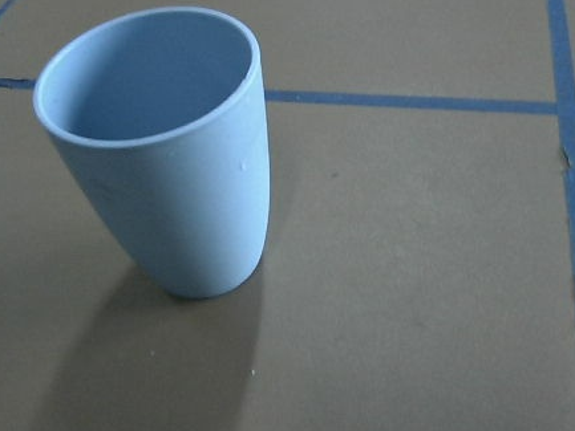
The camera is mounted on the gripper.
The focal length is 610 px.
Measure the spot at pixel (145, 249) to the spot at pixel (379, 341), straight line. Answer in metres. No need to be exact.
0.10

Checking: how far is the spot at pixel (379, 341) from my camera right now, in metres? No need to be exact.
0.25

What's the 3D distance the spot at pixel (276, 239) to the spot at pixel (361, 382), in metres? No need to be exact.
0.08

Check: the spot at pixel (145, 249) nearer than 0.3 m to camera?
Yes

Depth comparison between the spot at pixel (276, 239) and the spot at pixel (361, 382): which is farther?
spot at pixel (276, 239)

